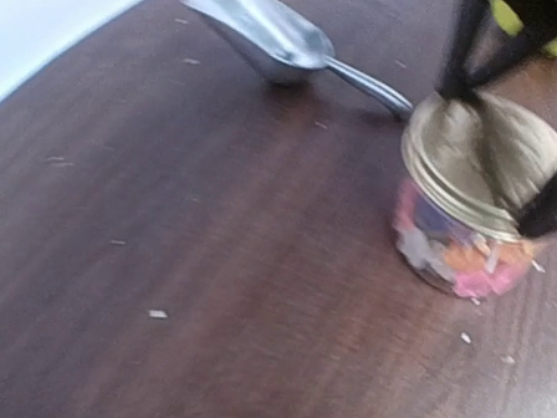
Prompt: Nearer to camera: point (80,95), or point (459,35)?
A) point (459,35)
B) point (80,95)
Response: A)

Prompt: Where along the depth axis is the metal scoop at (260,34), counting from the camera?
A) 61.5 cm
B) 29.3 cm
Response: B)

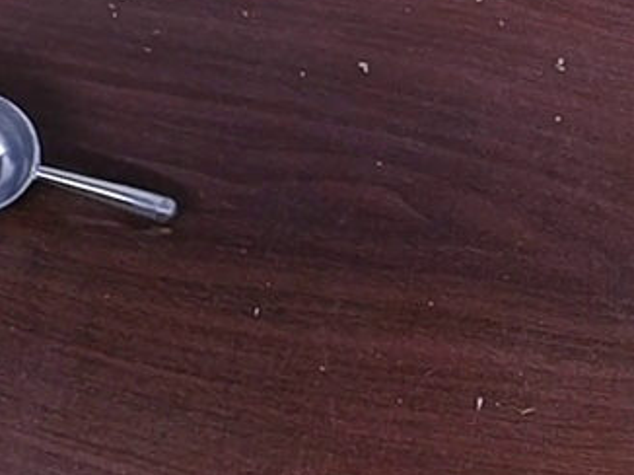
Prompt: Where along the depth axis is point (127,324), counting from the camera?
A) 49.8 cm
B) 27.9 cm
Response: B)

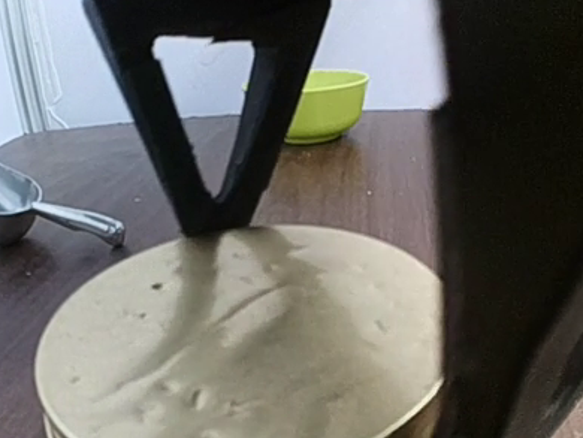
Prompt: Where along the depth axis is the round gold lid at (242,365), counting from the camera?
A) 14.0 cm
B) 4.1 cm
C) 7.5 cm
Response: C)

